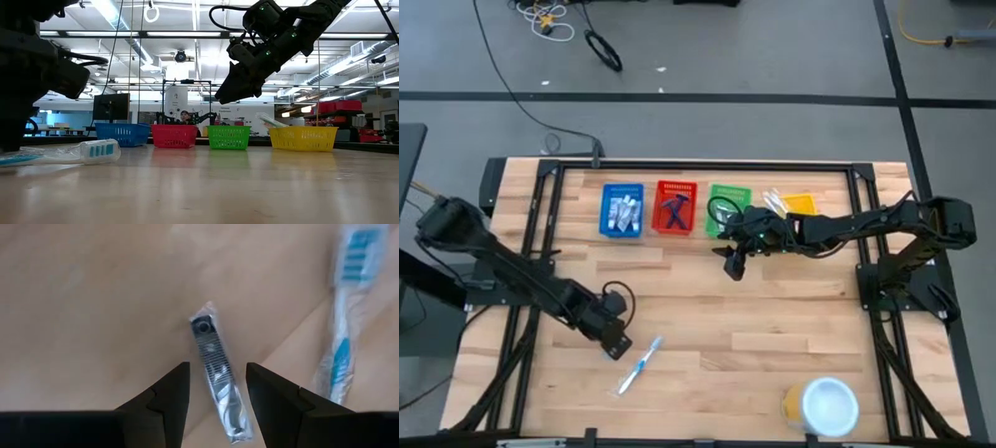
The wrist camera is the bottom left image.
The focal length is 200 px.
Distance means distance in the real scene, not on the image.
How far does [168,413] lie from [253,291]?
8.4 cm

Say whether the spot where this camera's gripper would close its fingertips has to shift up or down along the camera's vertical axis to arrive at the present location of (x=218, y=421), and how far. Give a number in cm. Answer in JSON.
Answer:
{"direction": "down", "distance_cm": 3.8}

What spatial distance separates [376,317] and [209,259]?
5.73 inches

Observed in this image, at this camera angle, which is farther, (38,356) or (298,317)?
(298,317)

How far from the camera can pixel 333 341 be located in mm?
140

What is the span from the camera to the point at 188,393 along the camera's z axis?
0.10 meters

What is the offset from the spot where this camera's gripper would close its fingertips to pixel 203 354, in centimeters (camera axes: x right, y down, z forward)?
(-0.9, -1.0, 0.1)

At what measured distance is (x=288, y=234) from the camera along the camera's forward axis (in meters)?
0.12

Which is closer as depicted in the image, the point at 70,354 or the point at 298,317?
the point at 70,354

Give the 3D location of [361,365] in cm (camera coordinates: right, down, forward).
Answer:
(13.5, 2.3, 16.8)

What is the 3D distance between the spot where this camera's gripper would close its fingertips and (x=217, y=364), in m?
0.005

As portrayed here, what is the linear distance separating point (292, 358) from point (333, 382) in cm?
3.7

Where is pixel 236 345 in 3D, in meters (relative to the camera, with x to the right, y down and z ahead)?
(0.021, 0.005, 0.124)

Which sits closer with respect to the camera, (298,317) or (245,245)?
(245,245)

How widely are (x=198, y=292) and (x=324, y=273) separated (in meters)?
0.09

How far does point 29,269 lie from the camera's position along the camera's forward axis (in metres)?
0.08

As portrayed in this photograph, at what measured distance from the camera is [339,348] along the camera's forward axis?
13.8 cm

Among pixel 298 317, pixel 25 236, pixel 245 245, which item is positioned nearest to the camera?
pixel 25 236

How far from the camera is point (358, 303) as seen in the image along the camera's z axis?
147 millimetres

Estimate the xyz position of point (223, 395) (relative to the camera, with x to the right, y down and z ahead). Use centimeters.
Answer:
(1.3, 3.3, 11.6)

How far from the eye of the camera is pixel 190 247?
0.330 feet

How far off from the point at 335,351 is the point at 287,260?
0.07 meters

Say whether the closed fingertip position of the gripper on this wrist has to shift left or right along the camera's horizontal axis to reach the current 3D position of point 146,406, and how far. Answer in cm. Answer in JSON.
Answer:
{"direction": "left", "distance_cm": 2.7}

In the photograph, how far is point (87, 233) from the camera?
0.09 metres

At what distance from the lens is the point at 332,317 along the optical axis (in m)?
0.14

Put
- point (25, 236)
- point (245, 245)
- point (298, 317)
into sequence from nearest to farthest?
point (25, 236), point (245, 245), point (298, 317)

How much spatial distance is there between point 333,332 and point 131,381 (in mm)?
137
